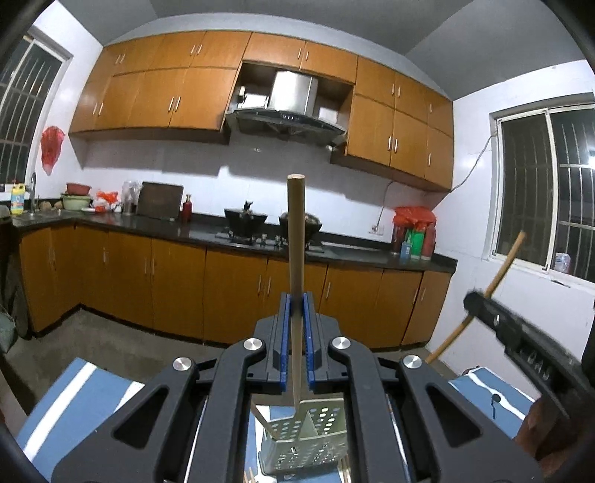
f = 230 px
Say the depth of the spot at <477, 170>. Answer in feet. 5
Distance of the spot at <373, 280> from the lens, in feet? 5
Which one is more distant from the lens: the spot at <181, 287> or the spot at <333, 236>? spot at <333, 236>
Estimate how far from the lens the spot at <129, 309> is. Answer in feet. 4
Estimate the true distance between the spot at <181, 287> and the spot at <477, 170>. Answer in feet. 8
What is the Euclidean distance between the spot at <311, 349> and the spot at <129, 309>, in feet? 6
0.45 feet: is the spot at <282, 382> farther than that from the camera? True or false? False
